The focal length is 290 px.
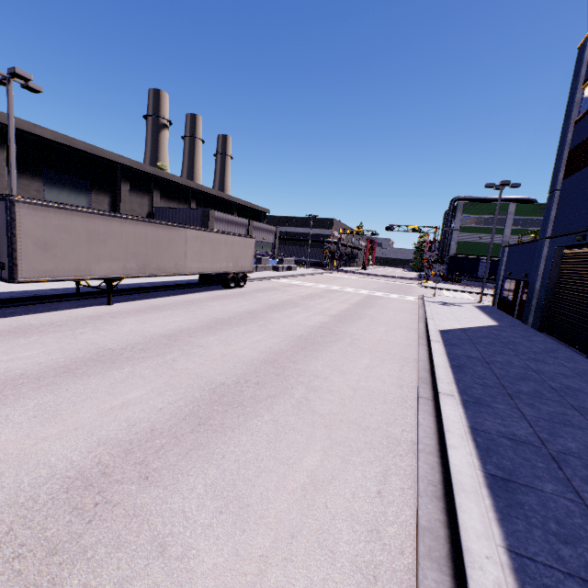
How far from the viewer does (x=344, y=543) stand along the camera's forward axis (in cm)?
324

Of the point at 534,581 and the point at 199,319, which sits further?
the point at 199,319

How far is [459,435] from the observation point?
5016 mm

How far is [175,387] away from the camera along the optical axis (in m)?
6.34

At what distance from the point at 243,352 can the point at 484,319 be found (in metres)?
15.4

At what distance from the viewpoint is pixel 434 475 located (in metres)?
4.32

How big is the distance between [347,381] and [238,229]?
104 ft

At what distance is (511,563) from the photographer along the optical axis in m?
2.92

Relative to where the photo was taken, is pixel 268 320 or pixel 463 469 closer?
pixel 463 469

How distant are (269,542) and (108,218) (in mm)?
13198

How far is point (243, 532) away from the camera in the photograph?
10.7 feet

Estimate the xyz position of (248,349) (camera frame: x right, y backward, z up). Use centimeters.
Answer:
(-141, -912, -173)

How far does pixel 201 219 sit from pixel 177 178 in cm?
877

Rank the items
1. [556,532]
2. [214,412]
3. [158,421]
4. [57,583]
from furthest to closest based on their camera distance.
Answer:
[214,412] > [158,421] > [556,532] > [57,583]

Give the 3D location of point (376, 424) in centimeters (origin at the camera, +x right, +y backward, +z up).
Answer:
(158, -566, -250)

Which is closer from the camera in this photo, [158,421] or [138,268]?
[158,421]

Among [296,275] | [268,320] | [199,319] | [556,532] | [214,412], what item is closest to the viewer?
[556,532]

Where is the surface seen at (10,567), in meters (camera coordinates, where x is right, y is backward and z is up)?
(-2.61, -2.71, -2.52)

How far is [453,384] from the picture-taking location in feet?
23.8

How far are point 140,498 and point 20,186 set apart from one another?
29588 millimetres

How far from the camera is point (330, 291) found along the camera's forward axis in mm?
25812

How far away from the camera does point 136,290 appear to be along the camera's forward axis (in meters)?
16.8

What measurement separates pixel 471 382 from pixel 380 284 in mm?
32564
